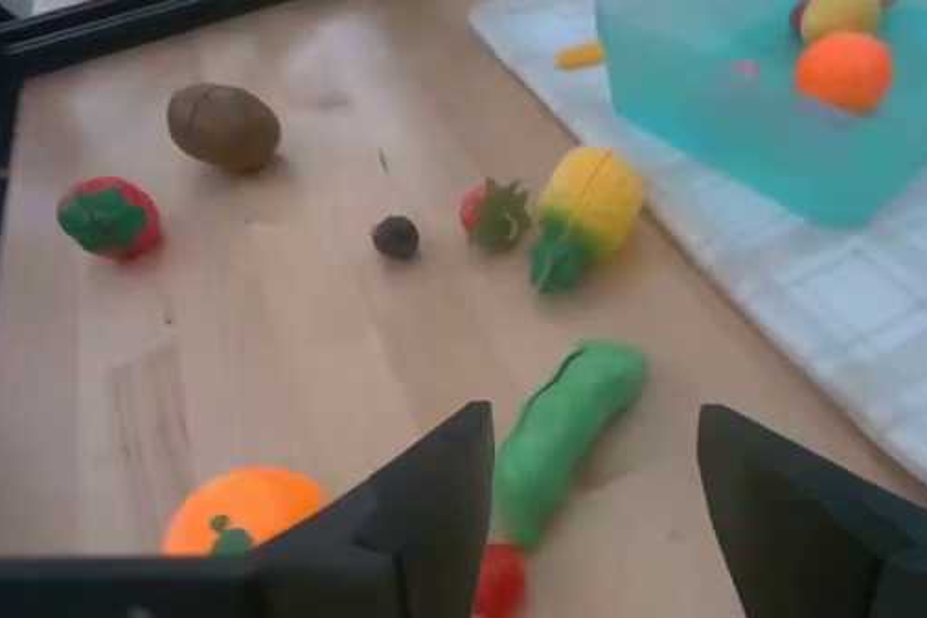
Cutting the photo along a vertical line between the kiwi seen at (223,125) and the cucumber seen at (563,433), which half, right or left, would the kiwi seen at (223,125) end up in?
left
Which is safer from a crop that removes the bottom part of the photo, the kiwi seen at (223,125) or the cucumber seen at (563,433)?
the kiwi
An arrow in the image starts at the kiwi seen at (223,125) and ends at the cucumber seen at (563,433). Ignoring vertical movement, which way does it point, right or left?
right
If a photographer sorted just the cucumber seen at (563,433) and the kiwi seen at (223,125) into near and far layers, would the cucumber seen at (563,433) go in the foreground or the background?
the foreground
